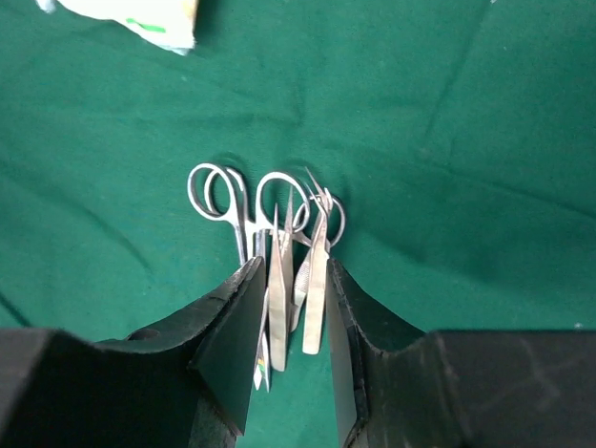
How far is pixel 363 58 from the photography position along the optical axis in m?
0.143

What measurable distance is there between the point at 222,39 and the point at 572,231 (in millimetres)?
162

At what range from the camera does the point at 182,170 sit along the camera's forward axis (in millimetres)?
198

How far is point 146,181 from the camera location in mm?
211

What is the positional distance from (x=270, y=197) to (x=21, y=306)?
27.2 cm

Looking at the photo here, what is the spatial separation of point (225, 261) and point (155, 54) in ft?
0.361

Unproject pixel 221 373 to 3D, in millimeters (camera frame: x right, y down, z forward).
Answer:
(-17, 34, 85)

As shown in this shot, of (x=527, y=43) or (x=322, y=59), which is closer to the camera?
(x=527, y=43)

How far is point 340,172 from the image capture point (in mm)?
166

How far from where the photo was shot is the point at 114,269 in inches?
10.02

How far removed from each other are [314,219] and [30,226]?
0.217m

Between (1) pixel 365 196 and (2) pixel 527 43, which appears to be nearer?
(2) pixel 527 43

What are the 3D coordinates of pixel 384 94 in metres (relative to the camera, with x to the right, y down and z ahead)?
(0.034, -0.051, 0.145)

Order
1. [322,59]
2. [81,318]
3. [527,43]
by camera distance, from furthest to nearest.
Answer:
[81,318]
[322,59]
[527,43]

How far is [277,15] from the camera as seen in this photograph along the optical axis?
147 mm

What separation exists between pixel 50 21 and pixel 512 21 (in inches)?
8.28

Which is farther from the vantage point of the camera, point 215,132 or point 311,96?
point 215,132

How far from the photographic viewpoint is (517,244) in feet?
0.494

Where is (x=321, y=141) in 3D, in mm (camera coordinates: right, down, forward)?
(10, -36, 163)

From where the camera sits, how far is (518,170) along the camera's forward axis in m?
0.139

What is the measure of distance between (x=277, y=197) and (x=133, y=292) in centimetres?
14.0

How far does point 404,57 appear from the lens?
137 millimetres

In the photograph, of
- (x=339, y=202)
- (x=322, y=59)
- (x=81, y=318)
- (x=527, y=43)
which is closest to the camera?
(x=527, y=43)
